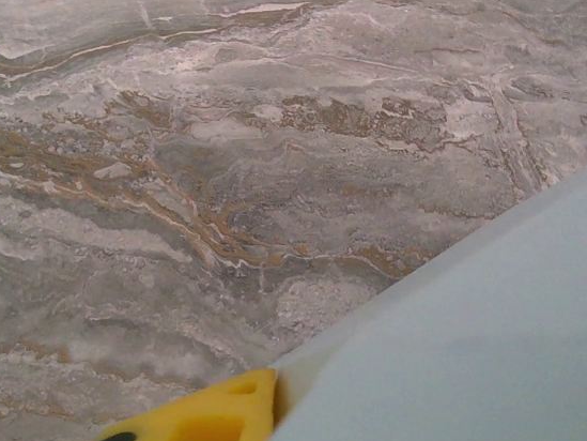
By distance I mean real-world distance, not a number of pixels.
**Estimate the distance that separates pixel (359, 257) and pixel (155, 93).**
14.1 cm

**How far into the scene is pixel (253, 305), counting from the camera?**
19.1 cm

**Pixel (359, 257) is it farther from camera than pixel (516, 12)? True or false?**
false

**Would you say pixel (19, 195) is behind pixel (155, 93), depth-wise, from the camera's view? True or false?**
false

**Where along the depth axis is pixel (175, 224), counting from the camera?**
19.7 cm

